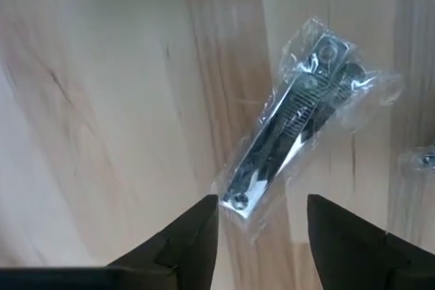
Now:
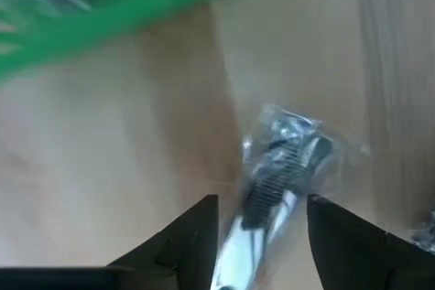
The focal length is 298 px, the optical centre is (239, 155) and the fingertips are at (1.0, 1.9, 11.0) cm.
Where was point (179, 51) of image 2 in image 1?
out of view
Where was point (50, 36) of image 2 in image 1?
out of view
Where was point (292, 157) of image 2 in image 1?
[325, 74]
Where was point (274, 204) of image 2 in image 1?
[300, 123]
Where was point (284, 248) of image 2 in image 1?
[303, 164]
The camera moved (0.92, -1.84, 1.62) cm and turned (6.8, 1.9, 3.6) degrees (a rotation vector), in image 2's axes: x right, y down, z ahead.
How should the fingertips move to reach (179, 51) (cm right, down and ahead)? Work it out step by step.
Match in image 1: out of view, so can't triangulate
Depth by eye ~ 10.0 cm
Right of the camera = (x - centre x) * depth / focal length = (179 - 239) * 10.0 / 298 = -2.0 cm
Down from the camera = (y - centre y) * depth / focal length = (51 - 155) * 10.0 / 298 = -3.5 cm
Offset = (right, down, depth) - fingertips = (-2.0, -3.5, 10.0) - (1.0, 1.9, 11.0) = (-3.0, -5.4, -1.0) cm
Would the fingertips close on that exact spot? no
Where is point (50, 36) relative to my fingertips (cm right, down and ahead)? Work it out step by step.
Match in image 1: out of view, so can't triangulate
Depth by eye ~ 10.6 cm
Right of the camera = (x - centre x) * depth / focal length = (50 - 239) * 10.6 / 298 = -6.7 cm
Down from the camera = (y - centre y) * depth / focal length = (36 - 155) * 10.6 / 298 = -4.2 cm
Offset = (right, down, depth) - fingertips = (-6.7, -4.2, 10.6) - (1.0, 1.9, 11.0) = (-7.7, -6.1, -0.4) cm
Would the fingertips close on that exact spot? no
